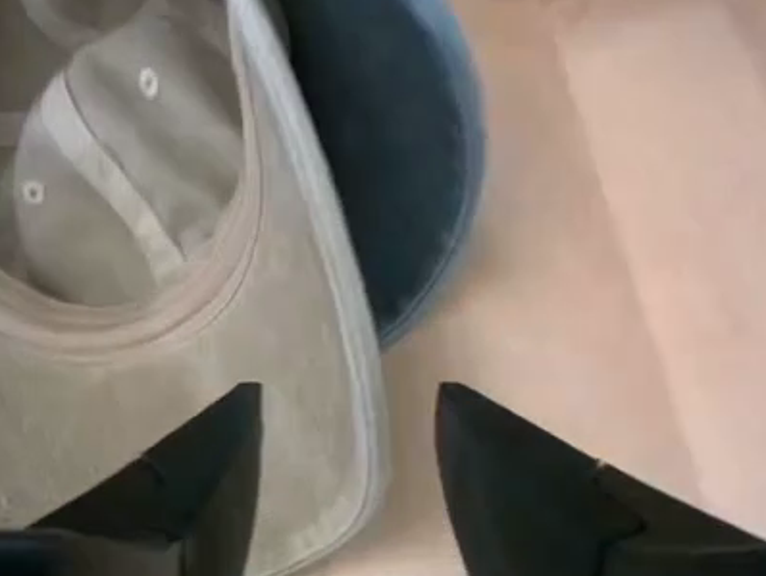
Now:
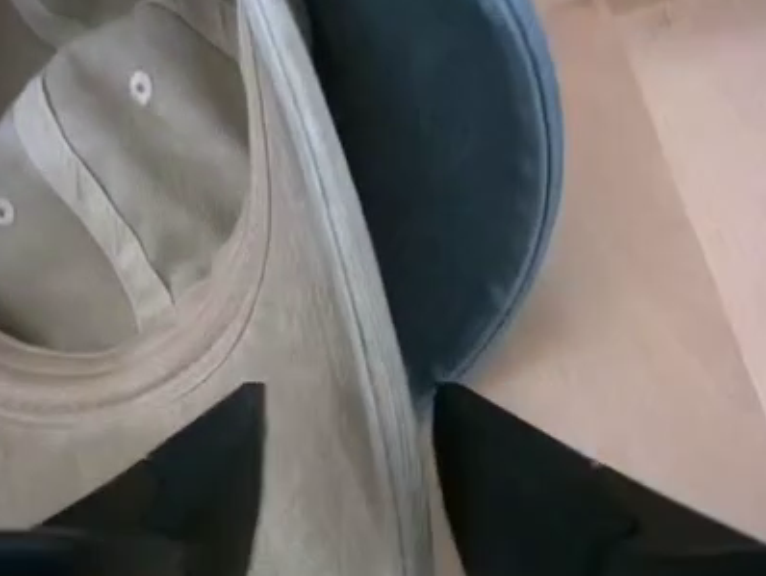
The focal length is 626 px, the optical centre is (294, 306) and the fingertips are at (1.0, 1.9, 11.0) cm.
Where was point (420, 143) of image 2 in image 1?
[376, 121]
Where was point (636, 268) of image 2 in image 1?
[553, 210]
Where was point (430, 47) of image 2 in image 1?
[378, 47]
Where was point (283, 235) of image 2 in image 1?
[274, 198]
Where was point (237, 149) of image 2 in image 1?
[230, 131]
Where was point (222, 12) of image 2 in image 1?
[212, 13]
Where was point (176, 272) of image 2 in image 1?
[185, 234]
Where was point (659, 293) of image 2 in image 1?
[574, 233]
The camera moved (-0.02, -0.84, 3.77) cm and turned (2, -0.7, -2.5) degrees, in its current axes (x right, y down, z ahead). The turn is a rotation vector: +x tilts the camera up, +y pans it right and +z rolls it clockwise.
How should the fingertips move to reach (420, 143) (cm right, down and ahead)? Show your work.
In image 1: (376, 121)
Lens distortion: small
Corrected for the turn = (376, 121) rotated by (-2, 0.7, 2.5) degrees = (390, 148)
Parallax in x = 390 - 420 = -30 px
Pixels from centre = 390 - 294 = 96 px
Depth = (focal length * move right - pixels from centre * move ahead) / parallax = (626 * (-0.02) - 96 * 3.77) / (-30) = (-12.52 - 361.92) / (-30) = -374.44 / (-30) = 12.5 cm
Right of the camera = (x - centre x) * depth / focal length = (420 - 294) * 12.5 / 626 = 2.5 cm
Down from the camera = (y - centre y) * depth / focal length = (143 - 306) * 12.5 / 626 = -3.3 cm
Offset = (right, down, depth) - fingertips = (2.5, -3.3, 12.5) - (1.0, 1.9, 11.0) = (1.5, -5.2, 1.5) cm
Is that point where the fingertips would close? no
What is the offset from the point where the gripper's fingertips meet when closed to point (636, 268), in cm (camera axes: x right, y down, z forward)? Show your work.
In image 1: (553, 210)
Lens distortion: small
Corrected for the turn = (553, 210) rotated by (-2, 0.7, 2.5) degrees = (564, 243)
Parallax in x = 564 - 636 = -72 px
Pixels from centre = 564 - 294 = 270 px
Depth = (focal length * move right - pixels from centre * move ahead) / parallax = (626 * (-0.02) - 270 * 3.77) / (-72) = (-12.52 - 1017.9) / (-72) = -1030.42 / (-72) = 14.3 cm
Right of the camera = (x - centre x) * depth / focal length = (636 - 294) * 14.3 / 626 = 7.8 cm
Down from the camera = (y - centre y) * depth / focal length = (268 - 306) * 14.3 / 626 = -0.9 cm
Offset = (right, down, depth) - fingertips = (7.8, -0.9, 14.3) - (1.0, 1.9, 11.0) = (6.8, -2.8, 3.3) cm
Is that point where the fingertips would close? no
